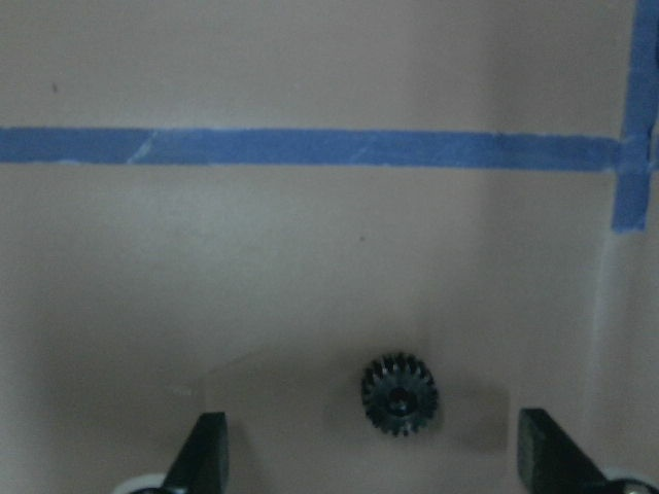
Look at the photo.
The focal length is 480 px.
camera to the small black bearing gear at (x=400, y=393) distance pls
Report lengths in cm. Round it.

Depth: 14 centimeters.

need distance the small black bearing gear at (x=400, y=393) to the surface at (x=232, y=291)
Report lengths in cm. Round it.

About 6 centimeters, straight-line.

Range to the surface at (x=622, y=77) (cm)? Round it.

Depth: 13 centimeters.

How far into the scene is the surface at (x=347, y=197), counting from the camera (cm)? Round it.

The depth is 14 centimeters.

